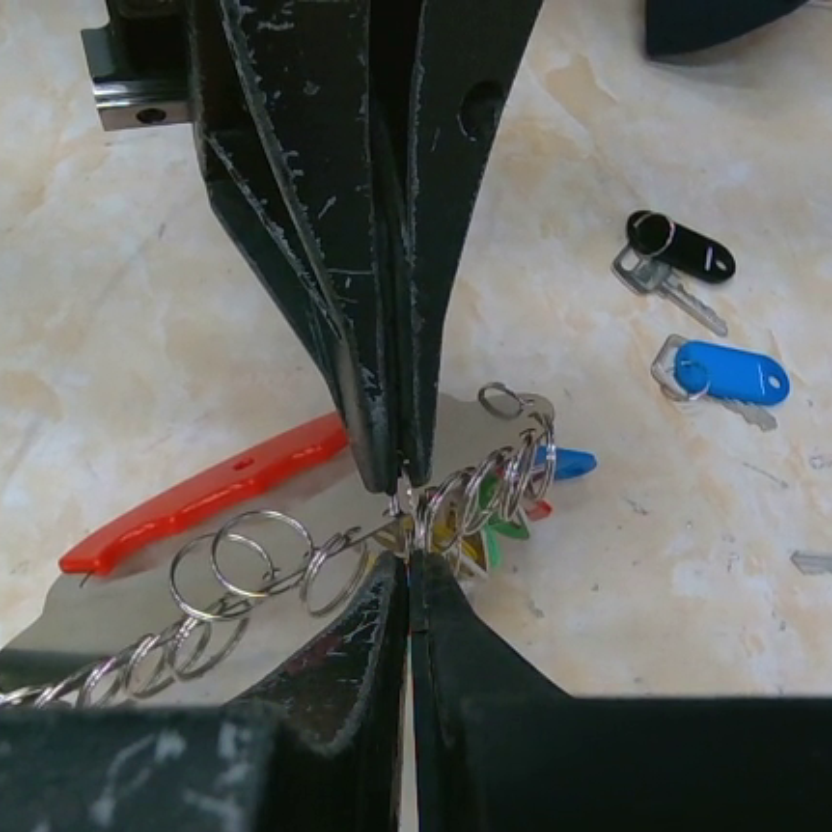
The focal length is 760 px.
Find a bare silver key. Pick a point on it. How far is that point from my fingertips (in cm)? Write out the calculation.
Where the fingertips would meet: at (415, 572), depth ≈ 14.9 cm
Bare silver key: at (647, 278), depth ≈ 30.0 cm
Forward = object depth − fingertip depth = 30.0 − 14.9 = 15.1 cm
Right of the fingertips ≈ 8.9 cm
Down from the fingertips ≈ -9.6 cm
Straight-line distance = √(forward² + right² + down²) = √(15.1² + 8.9² + (-9.6)²) = 20.0 cm
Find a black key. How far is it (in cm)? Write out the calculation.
Location: (655, 236)
Edge pixels: (627, 222), (732, 275)
Size in the image = √((732 − 627)² + (275 − 222)²) = 118 px
Actual size ≈ 4.8 cm
Depth = focal length × actual size ÷ size in the image = 760 × 4.8 ÷ 118 = 30.9 cm
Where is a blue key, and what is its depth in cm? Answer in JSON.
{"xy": [719, 371], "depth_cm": 28.7}
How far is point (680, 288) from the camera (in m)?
0.300
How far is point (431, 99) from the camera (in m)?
0.114
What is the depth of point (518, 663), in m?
0.091
